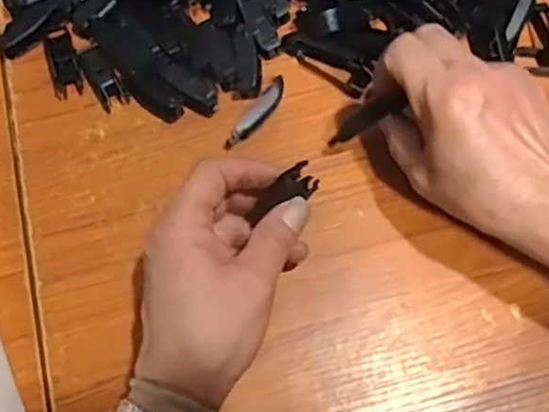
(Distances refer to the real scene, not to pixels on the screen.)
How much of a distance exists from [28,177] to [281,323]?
7.38 inches

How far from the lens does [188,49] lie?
1.403ft

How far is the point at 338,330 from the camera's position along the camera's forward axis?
38.6 cm

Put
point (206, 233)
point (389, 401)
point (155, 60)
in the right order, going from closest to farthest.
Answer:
point (206, 233)
point (389, 401)
point (155, 60)

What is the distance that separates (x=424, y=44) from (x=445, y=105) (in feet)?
0.138

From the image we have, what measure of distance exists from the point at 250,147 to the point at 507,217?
0.168 metres

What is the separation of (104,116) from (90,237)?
8.4cm

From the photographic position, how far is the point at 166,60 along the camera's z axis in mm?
424

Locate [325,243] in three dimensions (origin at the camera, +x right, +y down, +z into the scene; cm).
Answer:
(3.1, 2.3, 40.0)

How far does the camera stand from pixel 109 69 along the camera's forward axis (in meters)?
0.426

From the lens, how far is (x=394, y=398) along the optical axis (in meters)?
0.376

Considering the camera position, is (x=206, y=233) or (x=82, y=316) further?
(x=82, y=316)

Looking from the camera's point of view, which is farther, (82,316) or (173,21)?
(173,21)

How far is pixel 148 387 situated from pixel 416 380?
0.532ft

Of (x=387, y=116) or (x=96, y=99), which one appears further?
(x=96, y=99)

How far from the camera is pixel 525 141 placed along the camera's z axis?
32.8 cm

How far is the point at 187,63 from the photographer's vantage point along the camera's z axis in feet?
1.393

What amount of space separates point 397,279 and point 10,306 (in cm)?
23.3

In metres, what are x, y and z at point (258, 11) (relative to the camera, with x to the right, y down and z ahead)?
(-0.011, -0.133, 0.438)

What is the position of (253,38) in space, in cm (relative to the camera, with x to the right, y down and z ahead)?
(-1.4, -11.2, 43.0)

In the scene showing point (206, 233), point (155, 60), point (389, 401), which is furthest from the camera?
point (155, 60)

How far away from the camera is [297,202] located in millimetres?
353

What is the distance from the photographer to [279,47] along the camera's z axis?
1.448 feet
